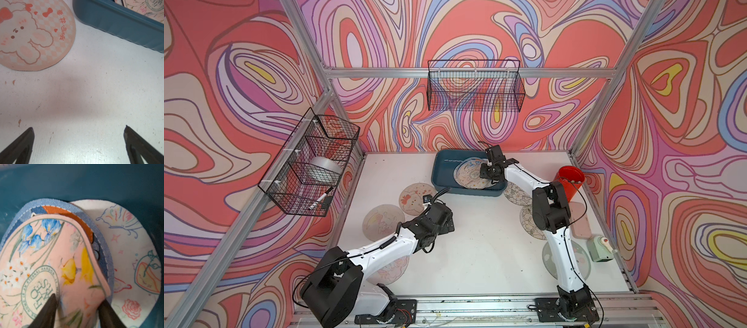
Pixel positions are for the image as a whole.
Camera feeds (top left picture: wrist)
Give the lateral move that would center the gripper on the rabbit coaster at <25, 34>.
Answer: In the left-right direction, the rabbit coaster at <25, 34> is displaced from the claw by 3.9 in left.
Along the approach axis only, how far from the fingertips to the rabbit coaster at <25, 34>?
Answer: To be level with the rabbit coaster at <25, 34>, the gripper must still advance 5.2 in.
